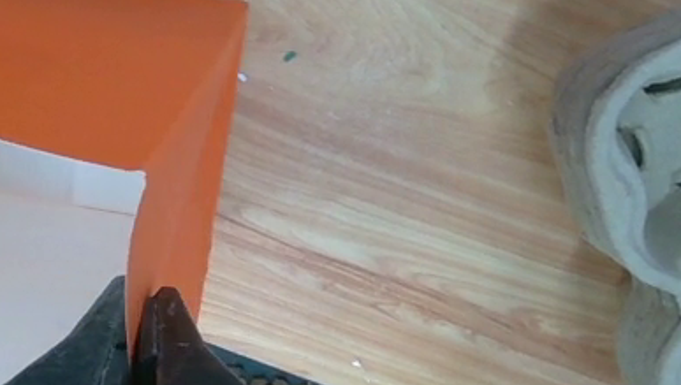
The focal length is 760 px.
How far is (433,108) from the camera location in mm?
382

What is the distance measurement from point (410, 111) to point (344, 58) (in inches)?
1.64

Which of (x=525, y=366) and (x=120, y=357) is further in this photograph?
(x=525, y=366)

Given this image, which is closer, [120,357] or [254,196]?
[120,357]

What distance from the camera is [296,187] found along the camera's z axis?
38.3 cm

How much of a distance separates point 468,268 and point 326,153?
0.095 meters

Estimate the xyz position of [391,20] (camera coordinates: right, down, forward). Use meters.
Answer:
(0.022, -0.081, 0.367)

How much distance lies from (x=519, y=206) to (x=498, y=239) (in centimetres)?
1.9

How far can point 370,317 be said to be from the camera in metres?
0.407

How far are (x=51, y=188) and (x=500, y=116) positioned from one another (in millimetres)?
222

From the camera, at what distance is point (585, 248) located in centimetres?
41.2

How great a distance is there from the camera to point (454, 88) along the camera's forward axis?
38.1 centimetres

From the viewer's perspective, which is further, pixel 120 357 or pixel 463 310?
pixel 463 310

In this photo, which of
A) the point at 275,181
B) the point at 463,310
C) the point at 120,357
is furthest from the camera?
the point at 463,310

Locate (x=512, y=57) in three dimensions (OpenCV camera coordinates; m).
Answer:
(0.078, -0.064, 0.380)

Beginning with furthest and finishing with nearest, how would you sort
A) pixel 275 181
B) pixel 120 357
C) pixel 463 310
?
pixel 463 310
pixel 275 181
pixel 120 357

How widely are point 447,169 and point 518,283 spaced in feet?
0.237

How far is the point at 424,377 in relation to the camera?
42.1 cm

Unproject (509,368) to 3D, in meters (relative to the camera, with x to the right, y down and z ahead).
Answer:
(0.086, 0.093, 0.425)

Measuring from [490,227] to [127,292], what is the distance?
30.0cm

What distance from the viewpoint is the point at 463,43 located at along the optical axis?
0.375 metres

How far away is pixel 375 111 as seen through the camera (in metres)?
0.378

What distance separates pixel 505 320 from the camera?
0.417m
